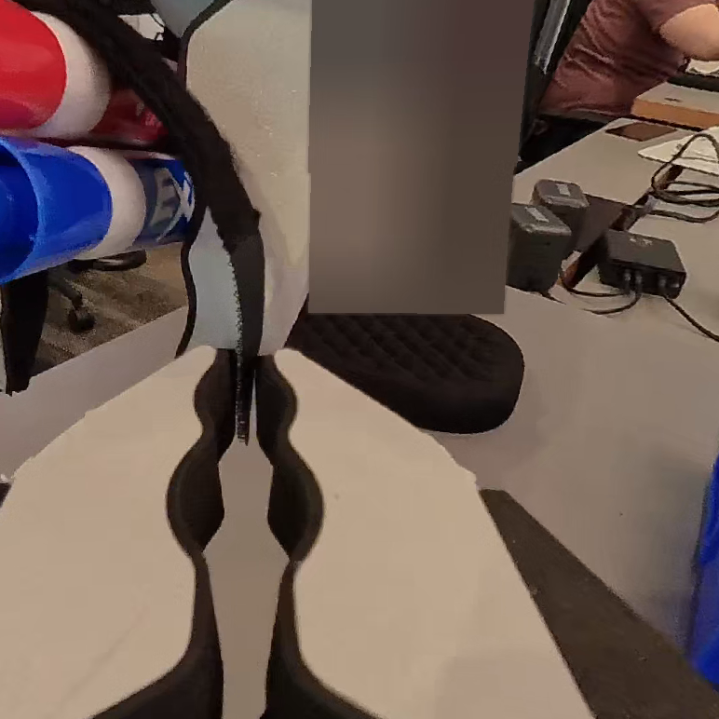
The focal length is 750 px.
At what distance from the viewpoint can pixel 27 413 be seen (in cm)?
34.0

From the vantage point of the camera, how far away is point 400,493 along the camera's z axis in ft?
0.308

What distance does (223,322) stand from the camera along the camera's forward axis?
0.470 ft

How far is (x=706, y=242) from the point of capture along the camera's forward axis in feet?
3.164

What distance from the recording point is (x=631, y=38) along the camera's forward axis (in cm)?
196.9

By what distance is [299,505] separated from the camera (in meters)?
0.094
